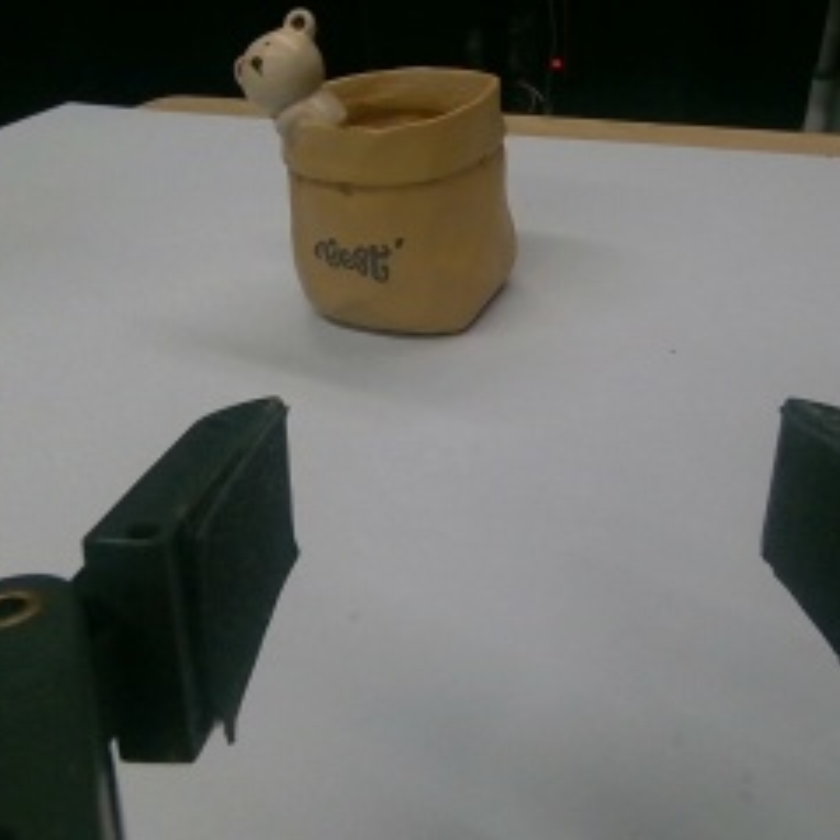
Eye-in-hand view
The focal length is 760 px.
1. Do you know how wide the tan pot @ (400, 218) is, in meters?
0.075
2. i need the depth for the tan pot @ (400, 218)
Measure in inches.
9.8
